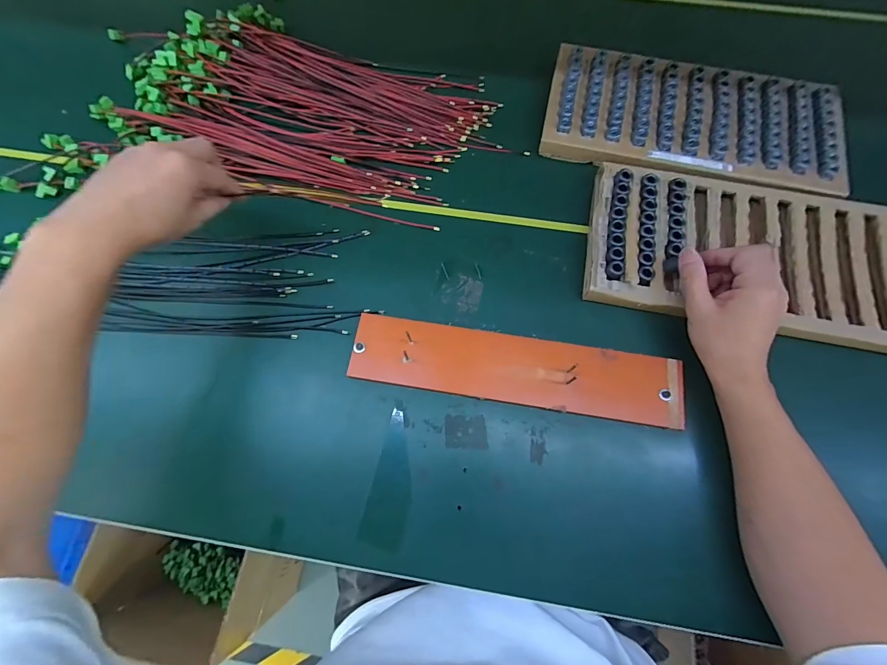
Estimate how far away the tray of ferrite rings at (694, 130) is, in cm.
48.1
